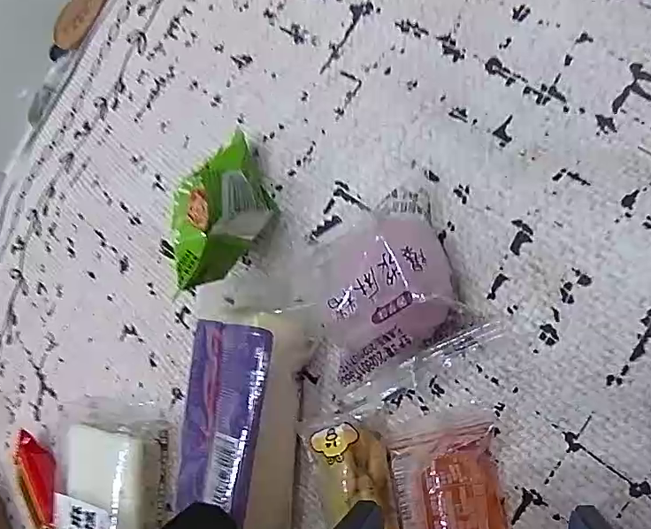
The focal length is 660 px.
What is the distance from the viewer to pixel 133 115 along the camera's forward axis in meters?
0.30

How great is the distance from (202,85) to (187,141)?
0.03m

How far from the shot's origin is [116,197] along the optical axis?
0.29m

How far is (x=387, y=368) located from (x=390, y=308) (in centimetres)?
1.9

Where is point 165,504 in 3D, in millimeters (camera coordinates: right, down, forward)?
(-63, 87, 234)

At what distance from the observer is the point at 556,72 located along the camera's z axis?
179mm

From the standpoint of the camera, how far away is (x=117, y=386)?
0.888 feet

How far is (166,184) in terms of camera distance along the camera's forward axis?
0.889 ft

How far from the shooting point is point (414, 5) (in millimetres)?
217

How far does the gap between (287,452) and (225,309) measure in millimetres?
63

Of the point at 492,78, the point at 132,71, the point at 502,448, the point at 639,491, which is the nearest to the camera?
the point at 639,491

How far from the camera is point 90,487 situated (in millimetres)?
237

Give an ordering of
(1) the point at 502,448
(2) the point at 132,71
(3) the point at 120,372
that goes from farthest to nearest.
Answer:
(2) the point at 132,71 > (3) the point at 120,372 > (1) the point at 502,448

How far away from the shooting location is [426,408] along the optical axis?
184mm

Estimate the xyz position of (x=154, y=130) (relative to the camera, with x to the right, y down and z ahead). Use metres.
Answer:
(-0.078, -0.061, 0.287)

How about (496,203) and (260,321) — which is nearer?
(496,203)

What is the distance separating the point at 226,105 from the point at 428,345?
13.9 cm

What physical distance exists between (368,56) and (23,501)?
27.7cm

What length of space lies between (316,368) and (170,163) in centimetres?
11.7

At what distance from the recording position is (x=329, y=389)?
206 millimetres

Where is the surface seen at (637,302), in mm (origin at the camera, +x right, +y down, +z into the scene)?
(76, 8, 149)

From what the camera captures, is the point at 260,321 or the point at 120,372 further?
the point at 120,372

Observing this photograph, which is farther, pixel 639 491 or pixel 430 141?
pixel 430 141
